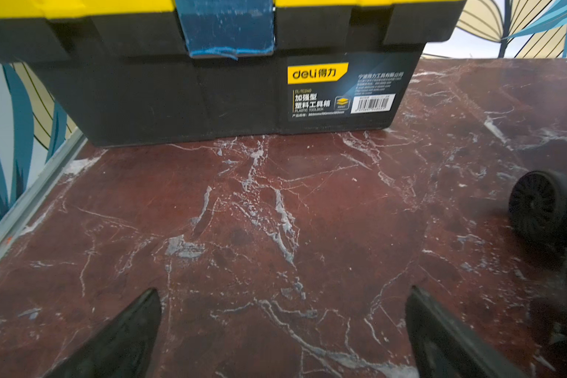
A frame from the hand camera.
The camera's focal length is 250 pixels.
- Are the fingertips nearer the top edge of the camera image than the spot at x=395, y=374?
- Yes.
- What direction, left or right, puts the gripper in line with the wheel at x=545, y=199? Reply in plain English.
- In this image, the wheel at x=545, y=199 sits on the gripper's right.
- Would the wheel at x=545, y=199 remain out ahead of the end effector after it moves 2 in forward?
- yes
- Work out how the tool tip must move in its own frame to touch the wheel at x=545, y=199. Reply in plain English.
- The TCP reaches the wheel at x=545, y=199 after a tool-frame translation of 7.6 in to the right, 0.8 in down and 3.4 in forward.
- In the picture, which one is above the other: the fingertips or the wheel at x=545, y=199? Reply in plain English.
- In the picture, the wheel at x=545, y=199 is above the fingertips.
